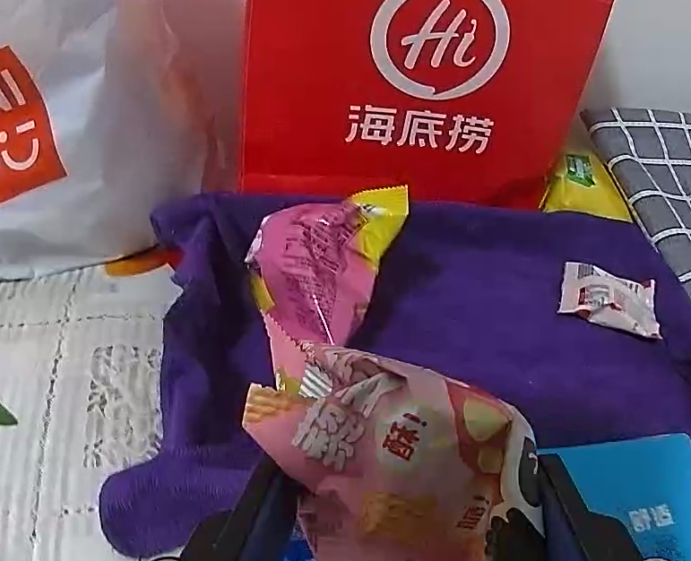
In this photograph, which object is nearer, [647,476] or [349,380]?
[349,380]

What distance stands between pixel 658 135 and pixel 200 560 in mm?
510

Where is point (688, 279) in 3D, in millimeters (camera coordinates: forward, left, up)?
(359, -258, 5)

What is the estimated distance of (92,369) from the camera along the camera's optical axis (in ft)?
0.91

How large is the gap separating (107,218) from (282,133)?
0.394ft

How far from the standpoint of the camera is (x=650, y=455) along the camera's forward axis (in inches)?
8.10

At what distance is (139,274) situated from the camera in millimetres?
339

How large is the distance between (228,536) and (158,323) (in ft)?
0.80

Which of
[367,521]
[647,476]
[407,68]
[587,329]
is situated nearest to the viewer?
[367,521]

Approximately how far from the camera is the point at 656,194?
1.305 ft

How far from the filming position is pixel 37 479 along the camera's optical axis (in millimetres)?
225

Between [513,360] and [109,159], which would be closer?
[109,159]

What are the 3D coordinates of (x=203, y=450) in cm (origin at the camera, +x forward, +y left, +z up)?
(21.4, 5.9, -6.8)

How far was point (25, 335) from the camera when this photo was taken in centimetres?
29.0

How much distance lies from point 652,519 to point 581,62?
0.28 m

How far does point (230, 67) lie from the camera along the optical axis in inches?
15.54

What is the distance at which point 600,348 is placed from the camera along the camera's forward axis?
33.5 centimetres

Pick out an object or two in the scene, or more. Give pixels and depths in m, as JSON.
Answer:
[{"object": "small white candy", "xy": [608, 299], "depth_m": 0.342}, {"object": "red paper bag", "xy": [428, 17], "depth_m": 0.291}, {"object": "pink-yellow packet", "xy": [321, 268], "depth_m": 0.277}, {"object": "blue pack", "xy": [652, 510], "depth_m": 0.183}, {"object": "purple cloth", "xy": [473, 313], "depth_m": 0.346}]
